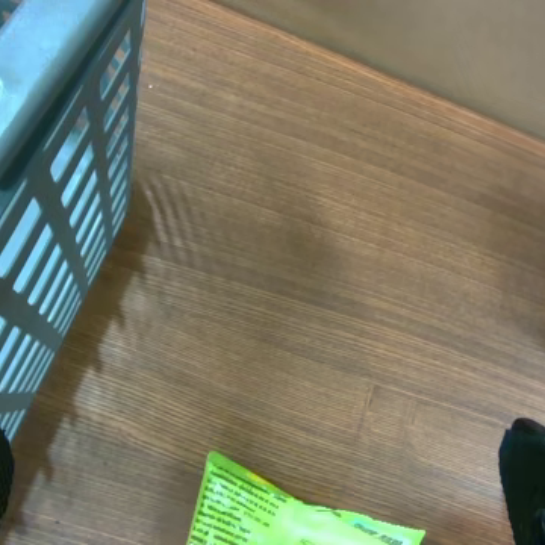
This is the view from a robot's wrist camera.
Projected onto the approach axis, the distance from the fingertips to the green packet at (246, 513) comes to 0.14 meters.
